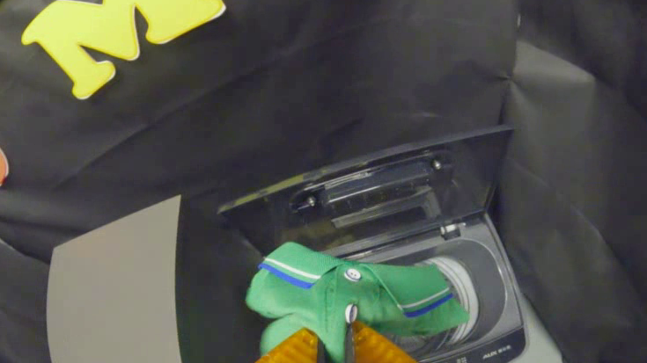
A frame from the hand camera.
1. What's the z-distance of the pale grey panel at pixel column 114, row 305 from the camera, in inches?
9.2 inches
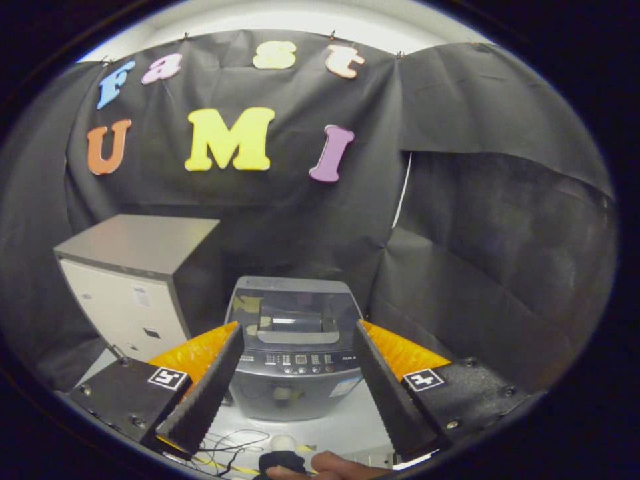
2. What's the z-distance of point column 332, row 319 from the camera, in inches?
19.5 inches
